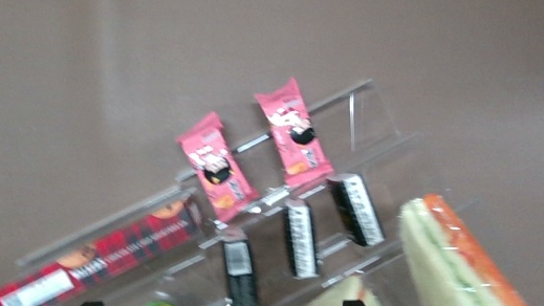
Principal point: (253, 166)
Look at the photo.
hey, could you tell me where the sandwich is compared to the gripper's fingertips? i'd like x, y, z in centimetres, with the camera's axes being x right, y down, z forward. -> (18.7, 4.4, 18.4)
